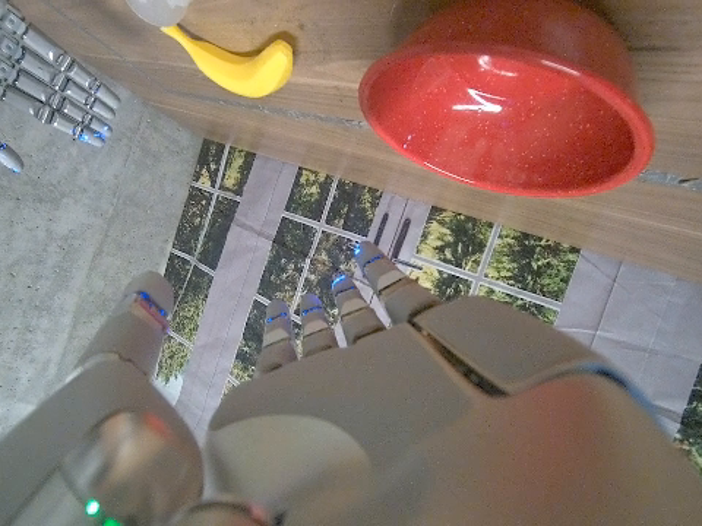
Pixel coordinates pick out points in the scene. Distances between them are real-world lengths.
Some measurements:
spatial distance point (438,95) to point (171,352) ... 35.3 inches
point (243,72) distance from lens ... 13.1 inches
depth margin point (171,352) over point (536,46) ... 28.0 inches
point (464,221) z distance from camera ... 23.7 inches
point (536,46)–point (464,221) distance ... 18.6 inches
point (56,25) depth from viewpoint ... 19.4 inches
